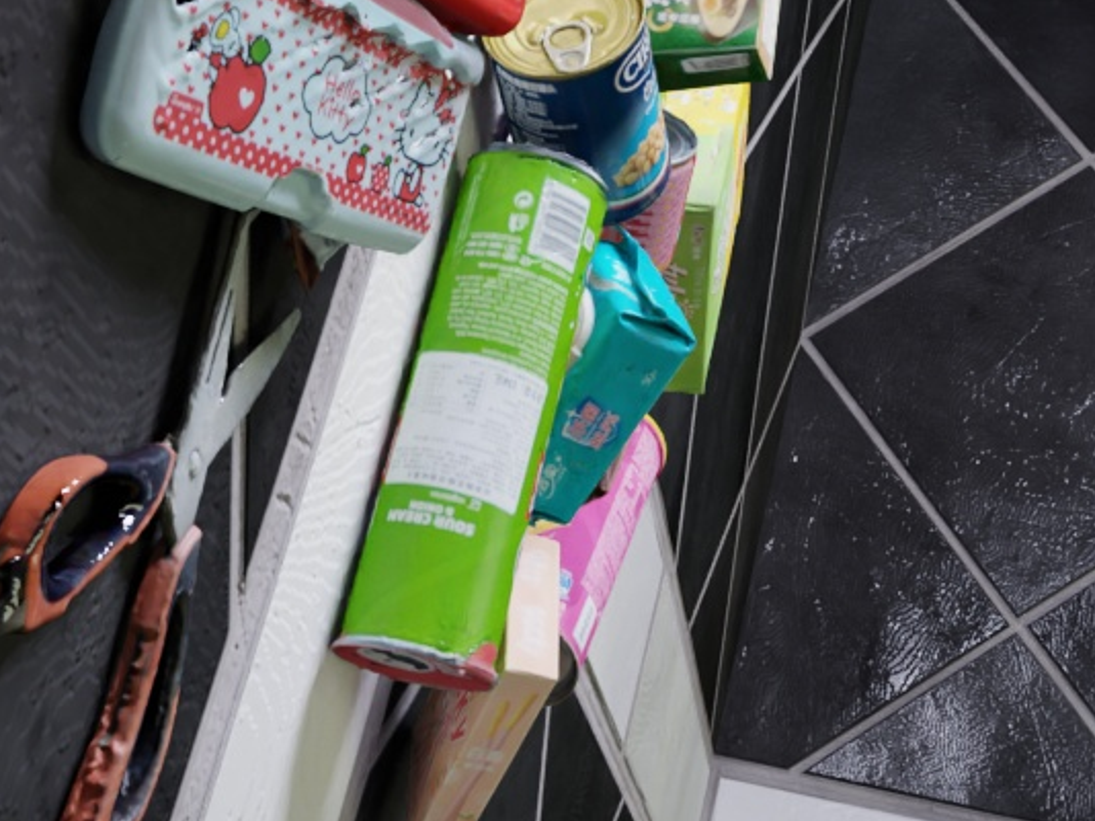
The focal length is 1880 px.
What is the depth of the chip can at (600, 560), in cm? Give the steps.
Edge pixels: (660, 428), (548, 701)
Real size across the line of sight ≈ 17.2 cm
Size in pixels = √((660 − 548)² + (701 − 428)²) = 295 px
Depth = focal length × real size ÷ size in pixels = 1880 × 17.2 ÷ 295 = 109.6 cm
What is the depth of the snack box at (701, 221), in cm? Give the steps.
Edge pixels: (701, 87), (701, 393)
Real size across the line of sight ≈ 20.4 cm
Size in pixels = 393 − 87 = 306 px
Depth = focal length × real size ÷ size in pixels = 1880 × 20.4 ÷ 306 = 125.3 cm
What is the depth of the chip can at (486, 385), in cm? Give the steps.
Edge pixels: (534, 149), (410, 684)
Real size across the line of sight ≈ 24.2 cm
Size in pixels = √((534 − 410)² + (684 − 149)²) = 549 px
Depth = focal length × real size ÷ size in pixels = 1880 × 24.2 ÷ 549 = 82.9 cm
